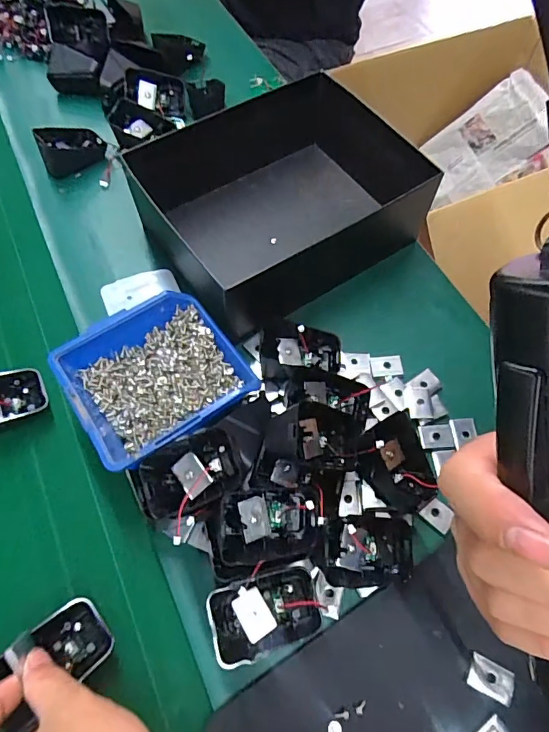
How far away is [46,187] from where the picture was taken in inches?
19.34

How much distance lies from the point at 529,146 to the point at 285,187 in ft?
2.514

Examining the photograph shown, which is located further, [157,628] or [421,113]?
[421,113]

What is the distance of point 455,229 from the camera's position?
0.693 meters

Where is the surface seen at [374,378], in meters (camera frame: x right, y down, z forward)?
(0.088, 0.011, 0.402)

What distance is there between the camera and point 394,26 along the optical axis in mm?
1948

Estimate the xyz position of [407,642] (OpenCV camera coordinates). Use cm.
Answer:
(8.9, 18.4, 30.6)

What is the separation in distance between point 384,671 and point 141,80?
2.037 ft

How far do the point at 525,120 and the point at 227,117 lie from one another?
82.5 cm

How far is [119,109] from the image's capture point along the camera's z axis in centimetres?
50.3

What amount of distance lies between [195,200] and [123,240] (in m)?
0.089

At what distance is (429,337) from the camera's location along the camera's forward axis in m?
0.429

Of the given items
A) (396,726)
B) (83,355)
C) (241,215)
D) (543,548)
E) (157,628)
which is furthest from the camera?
(241,215)

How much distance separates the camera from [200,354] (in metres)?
0.369

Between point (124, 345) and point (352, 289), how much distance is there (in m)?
0.220

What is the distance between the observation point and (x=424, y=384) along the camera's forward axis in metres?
0.396

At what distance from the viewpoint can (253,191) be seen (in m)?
0.505

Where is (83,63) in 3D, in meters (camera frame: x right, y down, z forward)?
(-0.225, -0.355, 0.539)

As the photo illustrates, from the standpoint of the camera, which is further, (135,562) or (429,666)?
(135,562)

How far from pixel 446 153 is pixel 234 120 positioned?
79.0cm

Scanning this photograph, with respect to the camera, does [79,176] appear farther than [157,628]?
Yes

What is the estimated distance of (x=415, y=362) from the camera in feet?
1.345

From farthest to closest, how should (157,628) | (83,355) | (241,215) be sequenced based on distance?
(241,215), (83,355), (157,628)
